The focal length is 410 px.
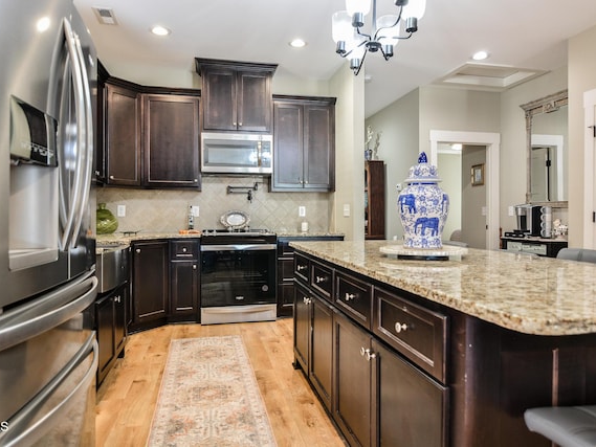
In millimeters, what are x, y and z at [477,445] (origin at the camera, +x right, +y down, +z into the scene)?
(416, 515, 932)

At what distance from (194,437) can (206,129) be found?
10.2ft

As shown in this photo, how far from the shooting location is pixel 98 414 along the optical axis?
7.26ft

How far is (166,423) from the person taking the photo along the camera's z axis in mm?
2092

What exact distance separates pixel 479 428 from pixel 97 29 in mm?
4037

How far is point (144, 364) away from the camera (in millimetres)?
2977

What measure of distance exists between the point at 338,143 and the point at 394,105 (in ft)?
6.93

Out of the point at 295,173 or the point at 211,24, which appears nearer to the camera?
the point at 211,24

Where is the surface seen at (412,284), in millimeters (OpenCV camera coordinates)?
(316, 168, 1117)

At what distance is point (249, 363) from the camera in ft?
9.66

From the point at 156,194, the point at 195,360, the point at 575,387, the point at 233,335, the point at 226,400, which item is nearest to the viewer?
the point at 575,387

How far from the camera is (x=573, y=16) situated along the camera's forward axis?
3351 mm

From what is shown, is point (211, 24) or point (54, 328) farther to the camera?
point (211, 24)

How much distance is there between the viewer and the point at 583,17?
11.1 feet

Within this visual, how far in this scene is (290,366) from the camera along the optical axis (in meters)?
2.88

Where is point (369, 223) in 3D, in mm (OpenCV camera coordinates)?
(1132, 0, 6420)

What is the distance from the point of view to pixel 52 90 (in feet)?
3.57

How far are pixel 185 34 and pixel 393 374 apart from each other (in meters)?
3.47

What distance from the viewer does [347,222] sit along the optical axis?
440 cm

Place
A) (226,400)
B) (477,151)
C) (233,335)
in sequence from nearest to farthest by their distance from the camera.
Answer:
(226,400)
(233,335)
(477,151)

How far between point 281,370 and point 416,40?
3.16 meters

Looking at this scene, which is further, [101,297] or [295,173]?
[295,173]

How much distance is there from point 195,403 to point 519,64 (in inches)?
183
